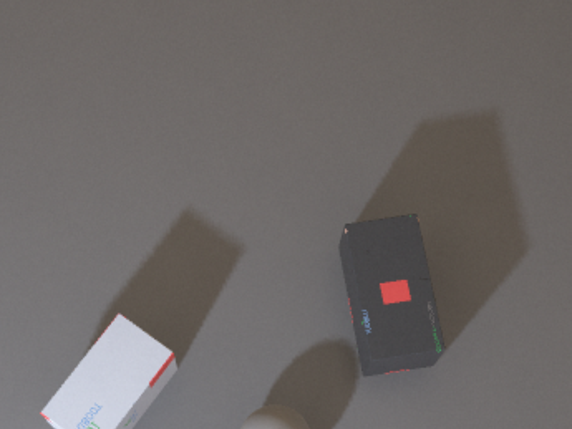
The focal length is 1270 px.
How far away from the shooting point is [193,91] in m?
1.31

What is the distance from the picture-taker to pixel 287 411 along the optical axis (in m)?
1.15

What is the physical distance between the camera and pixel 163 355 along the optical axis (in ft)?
3.74

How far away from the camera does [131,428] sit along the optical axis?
3.907ft

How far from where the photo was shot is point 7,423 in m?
1.19

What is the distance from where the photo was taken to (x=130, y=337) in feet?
3.75

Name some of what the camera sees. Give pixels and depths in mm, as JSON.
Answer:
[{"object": "box", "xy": [390, 295], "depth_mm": 1168}]

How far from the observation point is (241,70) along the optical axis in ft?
4.32
